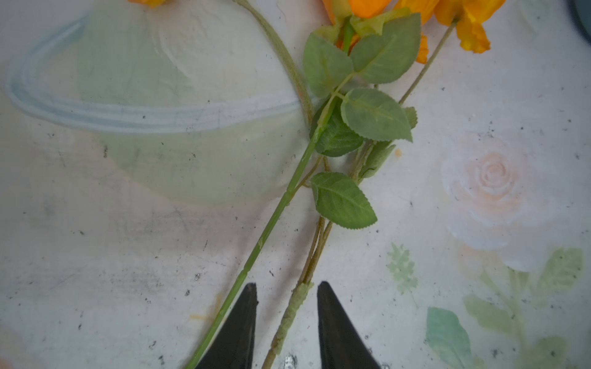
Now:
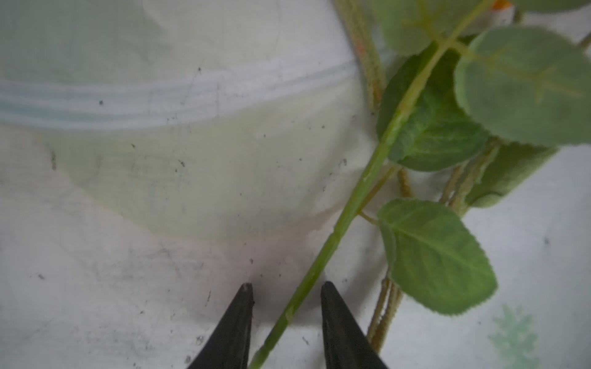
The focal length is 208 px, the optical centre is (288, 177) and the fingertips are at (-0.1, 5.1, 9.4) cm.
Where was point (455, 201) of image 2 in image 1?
[353, 175]
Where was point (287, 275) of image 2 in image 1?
[260, 227]
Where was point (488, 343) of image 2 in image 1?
[386, 270]
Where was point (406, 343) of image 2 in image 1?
[336, 272]
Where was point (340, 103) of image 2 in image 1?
[291, 123]
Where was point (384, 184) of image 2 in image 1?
[316, 167]
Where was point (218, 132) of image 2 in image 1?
[218, 136]
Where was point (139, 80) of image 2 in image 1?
[170, 105]
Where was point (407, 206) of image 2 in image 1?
[326, 175]
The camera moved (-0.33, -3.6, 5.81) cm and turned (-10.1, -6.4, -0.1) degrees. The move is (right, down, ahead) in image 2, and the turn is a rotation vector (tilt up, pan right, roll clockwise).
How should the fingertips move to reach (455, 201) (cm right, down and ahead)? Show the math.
In image 1: (353, 175)
Lens distortion: small
With the camera's turn undone = (353, 175) rotated by (10.1, 6.4, 0.1) degrees = (381, 137)
Parallax in x = 381 − 455 = -74 px
Pixels from centre = 381 − 288 = 93 px
Depth = (focal length × move right − pixels from centre × move ahead) / parallax = (208 × (-0.33) − 93 × 5.81) / (-74) = (-68.64 − 540.33) / (-74) = -608.97 / (-74) = 8.2 cm
Right of the camera = (x − centre x) × depth / focal length = (455 − 288) × 8.2 / 208 = 6.6 cm
Down from the camera = (y − centre y) × depth / focal length = (201 − 177) × 8.2 / 208 = 0.9 cm
From the fingertips = (right, down, depth) − fingertips = (6.6, 0.9, 8.2) − (-0.1, 5.1, 9.4) = (6.7, -4.2, -1.2) cm
Between the fingers? no
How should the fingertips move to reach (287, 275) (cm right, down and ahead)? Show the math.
In image 1: (260, 227)
Lens distortion: small
With the camera's turn undone = (260, 227) rotated by (10.1, 6.4, 0.1) degrees = (284, 189)
Parallax in y = 189 − 275 = -86 px
Pixels from centre = 189 − 177 = 12 px
Depth = (focal length × move down − pixels from centre × move ahead) / parallax = (208 × (-3.6) − 12 × 5.81) / (-86) = (-748.8 − 69.72) / (-86) = -818.52 / (-86) = 9.5 cm
Right of the camera ≈ 0.0 cm
Down from the camera ≈ 4.2 cm
From the fingertips = (right, down, depth) − fingertips = (0.0, 4.2, 9.5) − (-0.1, 5.1, 9.4) = (0.1, -0.9, 0.1) cm
Between the fingers? yes
